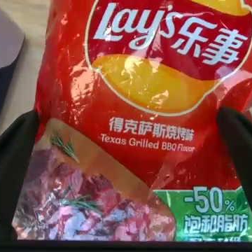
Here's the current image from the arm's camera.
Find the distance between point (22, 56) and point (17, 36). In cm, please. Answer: 2.0 centimetres.
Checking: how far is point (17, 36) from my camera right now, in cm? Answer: 16.4 centimetres.
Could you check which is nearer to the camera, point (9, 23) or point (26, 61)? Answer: Point (9, 23).
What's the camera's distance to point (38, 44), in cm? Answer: 18.3 centimetres.
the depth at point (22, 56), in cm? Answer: 18.0 centimetres.
